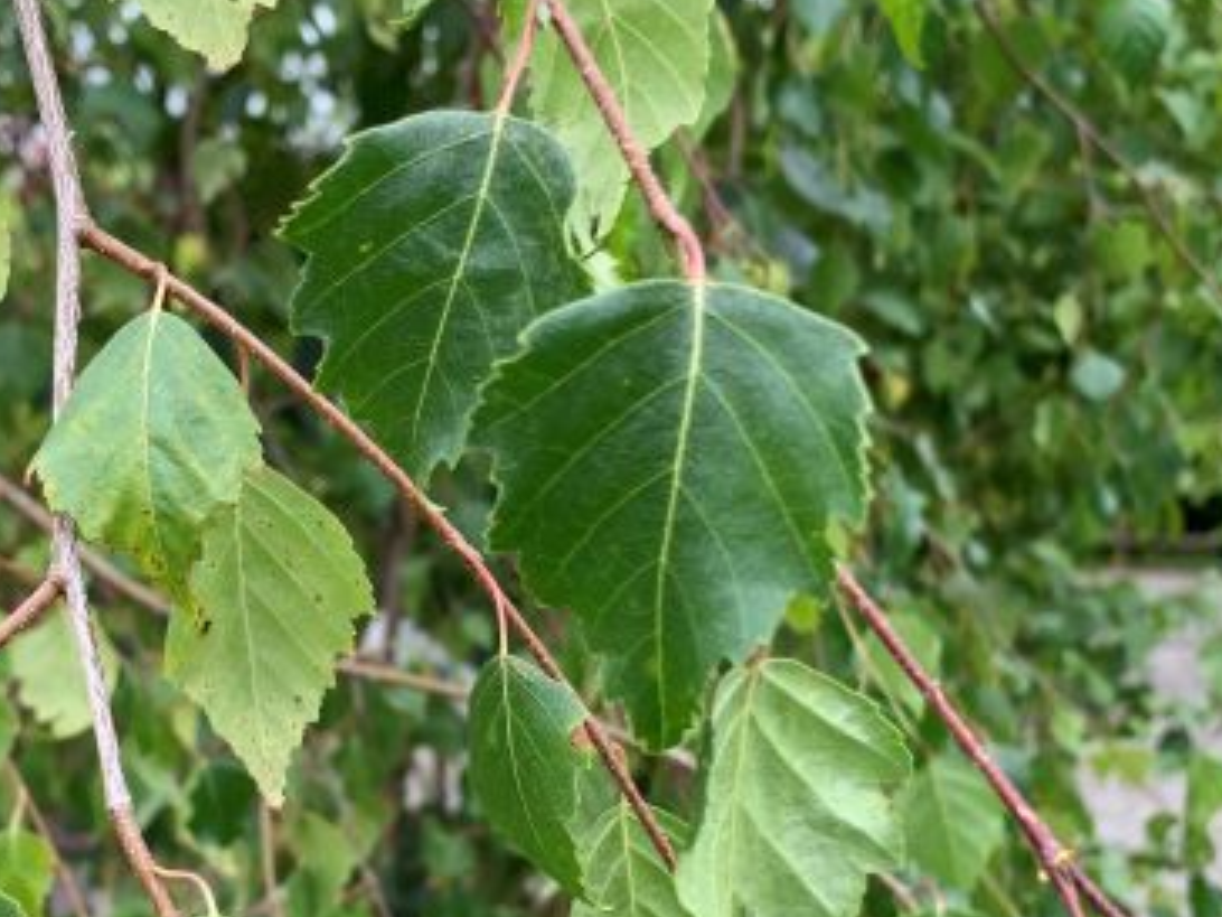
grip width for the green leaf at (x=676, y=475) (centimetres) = 5.0
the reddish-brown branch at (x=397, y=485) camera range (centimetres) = 40.8
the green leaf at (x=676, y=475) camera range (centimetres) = 37.1
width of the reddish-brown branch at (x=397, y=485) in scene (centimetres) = 0.3
